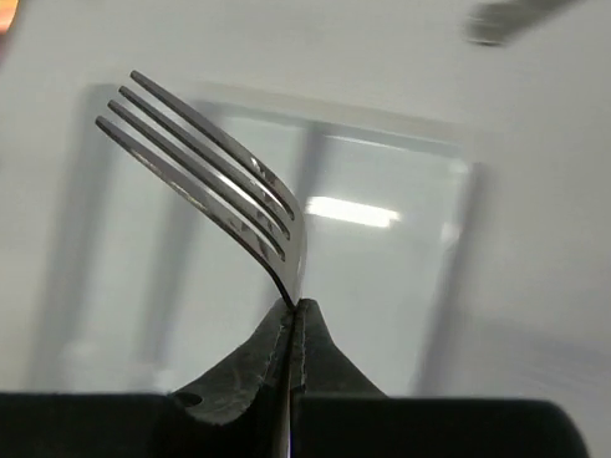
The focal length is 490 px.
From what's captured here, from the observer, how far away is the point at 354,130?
32.0 cm

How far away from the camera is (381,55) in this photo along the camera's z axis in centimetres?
32.0

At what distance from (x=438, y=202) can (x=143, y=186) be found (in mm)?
209

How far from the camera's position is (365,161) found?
31.8 cm

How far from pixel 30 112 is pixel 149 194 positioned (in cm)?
12.9

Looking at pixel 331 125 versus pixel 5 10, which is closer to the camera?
pixel 331 125

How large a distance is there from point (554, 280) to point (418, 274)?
0.262 feet

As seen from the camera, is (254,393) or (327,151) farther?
(327,151)

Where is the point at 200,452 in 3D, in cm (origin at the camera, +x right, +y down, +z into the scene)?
(-0.9, 2.0, 4.3)

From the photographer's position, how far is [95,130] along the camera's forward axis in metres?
0.375

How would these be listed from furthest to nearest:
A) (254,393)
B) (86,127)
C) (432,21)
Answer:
(86,127)
(432,21)
(254,393)

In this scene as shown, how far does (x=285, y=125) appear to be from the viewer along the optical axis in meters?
0.332

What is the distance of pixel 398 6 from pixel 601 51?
125 millimetres

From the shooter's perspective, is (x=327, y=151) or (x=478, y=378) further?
(x=327, y=151)

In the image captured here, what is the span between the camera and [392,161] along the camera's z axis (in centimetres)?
31.3

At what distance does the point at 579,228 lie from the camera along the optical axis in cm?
28.4

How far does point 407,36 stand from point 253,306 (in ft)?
0.671

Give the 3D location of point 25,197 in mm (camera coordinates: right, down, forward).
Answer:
(-222, -25, 391)

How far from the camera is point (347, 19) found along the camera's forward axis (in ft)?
1.071

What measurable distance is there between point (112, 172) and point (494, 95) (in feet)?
0.890

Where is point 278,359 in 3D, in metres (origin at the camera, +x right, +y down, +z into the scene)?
(-0.005, 0.025, 0.095)

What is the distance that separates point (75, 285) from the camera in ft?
1.222

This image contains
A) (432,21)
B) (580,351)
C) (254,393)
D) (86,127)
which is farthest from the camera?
(86,127)
